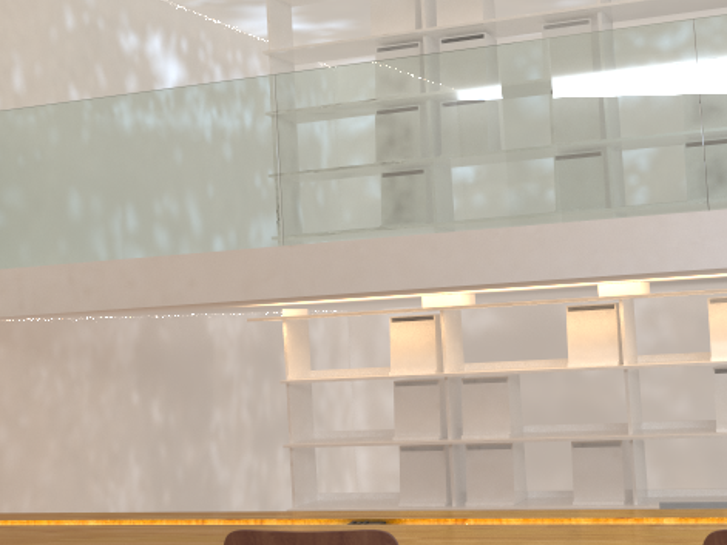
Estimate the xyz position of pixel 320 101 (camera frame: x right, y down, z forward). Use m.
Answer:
(-0.19, -0.75, 5.92)

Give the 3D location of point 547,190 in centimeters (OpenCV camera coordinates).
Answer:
(75, -33, 555)

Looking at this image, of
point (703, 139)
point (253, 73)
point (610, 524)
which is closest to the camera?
point (610, 524)

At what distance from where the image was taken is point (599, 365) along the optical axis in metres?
6.59

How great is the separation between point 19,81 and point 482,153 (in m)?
2.94

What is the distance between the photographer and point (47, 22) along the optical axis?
25.0 feet

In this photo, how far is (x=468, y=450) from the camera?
271 inches

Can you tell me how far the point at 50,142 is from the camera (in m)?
6.42

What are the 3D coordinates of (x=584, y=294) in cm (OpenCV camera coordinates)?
(159, 15, 990)

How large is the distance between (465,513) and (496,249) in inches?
83.1

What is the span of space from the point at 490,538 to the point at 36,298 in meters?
3.68

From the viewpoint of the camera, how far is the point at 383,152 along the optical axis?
5809mm

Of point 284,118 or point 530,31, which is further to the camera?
point 530,31

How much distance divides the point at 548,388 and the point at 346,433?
3.83 meters

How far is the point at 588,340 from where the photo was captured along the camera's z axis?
665 cm

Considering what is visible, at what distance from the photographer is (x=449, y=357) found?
22.7ft

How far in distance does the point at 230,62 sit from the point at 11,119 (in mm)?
3418

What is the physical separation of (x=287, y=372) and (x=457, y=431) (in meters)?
0.94

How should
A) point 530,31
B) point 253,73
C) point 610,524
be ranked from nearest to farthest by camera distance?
1. point 610,524
2. point 530,31
3. point 253,73

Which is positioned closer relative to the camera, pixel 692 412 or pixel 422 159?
pixel 422 159

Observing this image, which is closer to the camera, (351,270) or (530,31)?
(351,270)

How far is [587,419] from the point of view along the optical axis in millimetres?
10760

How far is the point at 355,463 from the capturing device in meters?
11.5
